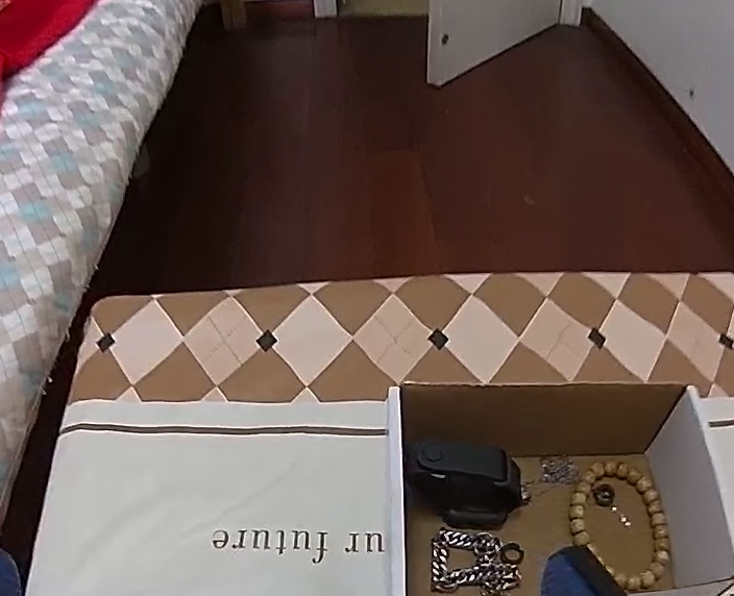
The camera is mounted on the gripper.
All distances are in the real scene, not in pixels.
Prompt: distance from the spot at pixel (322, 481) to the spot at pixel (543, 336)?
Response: 7.8 in.

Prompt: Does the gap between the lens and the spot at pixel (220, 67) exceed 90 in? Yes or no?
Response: No.

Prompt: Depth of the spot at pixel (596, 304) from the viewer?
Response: 19.1 in.

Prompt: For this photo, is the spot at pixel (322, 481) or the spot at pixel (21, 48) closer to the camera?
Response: The spot at pixel (322, 481).

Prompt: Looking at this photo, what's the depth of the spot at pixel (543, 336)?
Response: 18.1 in.

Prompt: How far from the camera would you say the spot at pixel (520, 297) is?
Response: 19.1 in.

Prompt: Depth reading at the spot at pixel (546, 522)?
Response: 14.0 in.

